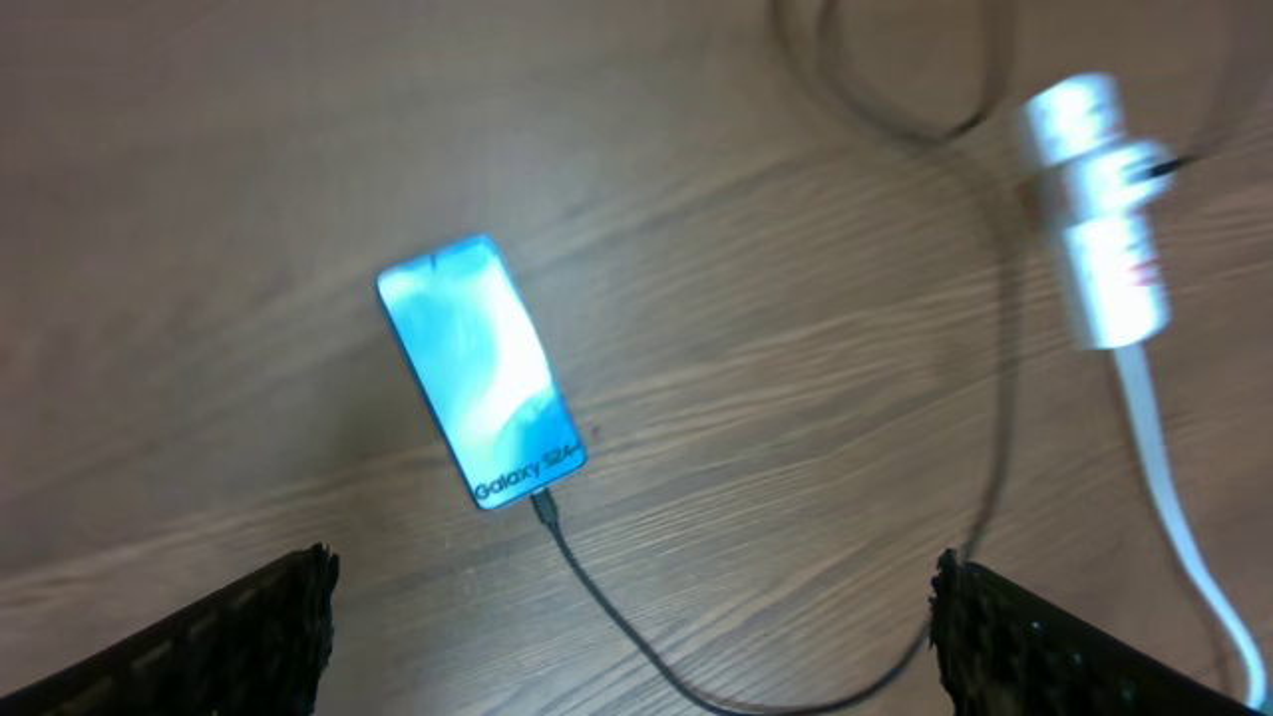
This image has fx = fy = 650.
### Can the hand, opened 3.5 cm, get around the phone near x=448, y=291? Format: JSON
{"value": false}

